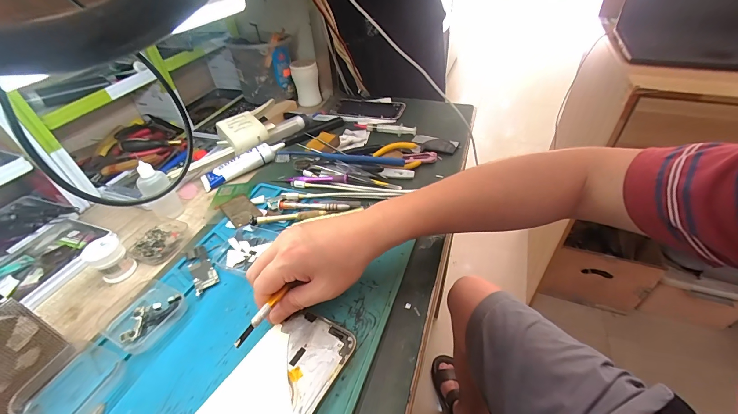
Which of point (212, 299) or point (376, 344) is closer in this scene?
point (376, 344)

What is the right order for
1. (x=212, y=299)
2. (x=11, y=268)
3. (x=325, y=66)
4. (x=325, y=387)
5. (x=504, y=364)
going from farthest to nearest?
(x=325, y=66), (x=504, y=364), (x=11, y=268), (x=212, y=299), (x=325, y=387)

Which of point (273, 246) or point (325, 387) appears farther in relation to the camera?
point (273, 246)

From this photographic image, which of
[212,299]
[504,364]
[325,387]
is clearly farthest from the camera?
[504,364]

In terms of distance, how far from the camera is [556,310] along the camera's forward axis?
43.76 inches

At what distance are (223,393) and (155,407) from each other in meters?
0.06

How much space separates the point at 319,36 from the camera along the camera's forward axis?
607 millimetres

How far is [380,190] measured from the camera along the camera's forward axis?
44.9cm

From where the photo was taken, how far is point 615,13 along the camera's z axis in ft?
3.04

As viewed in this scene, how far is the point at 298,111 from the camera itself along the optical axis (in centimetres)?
67.8

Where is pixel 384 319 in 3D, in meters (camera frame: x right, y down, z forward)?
(0.015, 0.107, 0.307)

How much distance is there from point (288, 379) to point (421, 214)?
0.18m

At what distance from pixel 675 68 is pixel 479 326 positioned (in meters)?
0.64

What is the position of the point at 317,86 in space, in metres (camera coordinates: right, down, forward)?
(-0.107, -0.253, 0.674)

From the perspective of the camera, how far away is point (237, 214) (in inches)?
16.57

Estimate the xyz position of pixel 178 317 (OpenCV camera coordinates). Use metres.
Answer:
(-0.188, 0.109, 0.317)

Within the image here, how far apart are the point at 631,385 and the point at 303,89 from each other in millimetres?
744

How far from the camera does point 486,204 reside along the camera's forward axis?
1.033 feet

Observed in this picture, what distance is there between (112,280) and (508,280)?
1.15 meters

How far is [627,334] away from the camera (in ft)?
3.41

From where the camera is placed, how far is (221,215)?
42.6 centimetres

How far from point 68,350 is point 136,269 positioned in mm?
110

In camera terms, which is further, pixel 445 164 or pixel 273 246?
pixel 445 164
